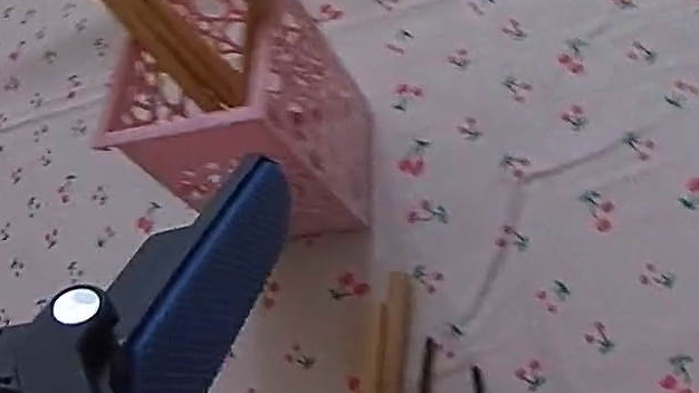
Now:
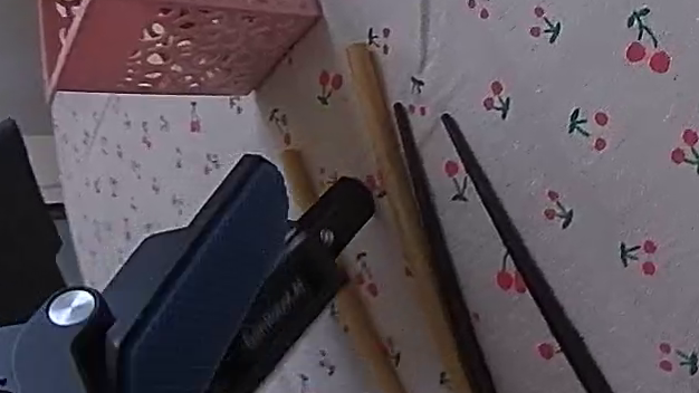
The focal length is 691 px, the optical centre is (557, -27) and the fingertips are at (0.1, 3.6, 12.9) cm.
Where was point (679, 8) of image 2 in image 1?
out of view
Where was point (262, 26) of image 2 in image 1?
[324, 209]
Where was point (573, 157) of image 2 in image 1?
out of view
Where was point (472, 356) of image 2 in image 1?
out of view
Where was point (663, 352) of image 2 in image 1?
out of view
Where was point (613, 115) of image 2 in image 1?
out of view
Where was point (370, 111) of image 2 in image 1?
[391, 329]
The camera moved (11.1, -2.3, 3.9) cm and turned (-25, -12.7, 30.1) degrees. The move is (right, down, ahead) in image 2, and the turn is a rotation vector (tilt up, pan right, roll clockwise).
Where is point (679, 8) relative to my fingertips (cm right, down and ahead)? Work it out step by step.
In image 1: out of view, so can't triangulate
Depth ≈ 18.4 cm
Right of the camera = (x - centre x) · depth / focal length = (679 - 557) · 18.4 / 691 = 3.2 cm
Down from the camera = (y - centre y) · depth / focal length = (8 - (-27)) · 18.4 / 691 = 0.9 cm
Offset = (right, down, depth) - fingertips = (3.2, 0.9, 18.4) - (0.1, 3.6, 12.9) = (3.1, -2.7, 5.5) cm
Would the fingertips close on that exact spot? no
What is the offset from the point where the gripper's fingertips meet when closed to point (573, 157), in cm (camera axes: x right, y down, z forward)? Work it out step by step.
In image 1: out of view, so can't triangulate
Depth ≈ 19.8 cm
Right of the camera = (x - centre x) · depth / focal length = (573 - 557) · 19.8 / 691 = 0.5 cm
Down from the camera = (y - centre y) · depth / focal length = (157 - (-27)) · 19.8 / 691 = 5.3 cm
Offset = (right, down, depth) - fingertips = (0.5, 5.3, 19.8) - (0.1, 3.6, 12.9) = (0.4, 1.7, 6.9) cm
Would the fingertips close on that exact spot? no
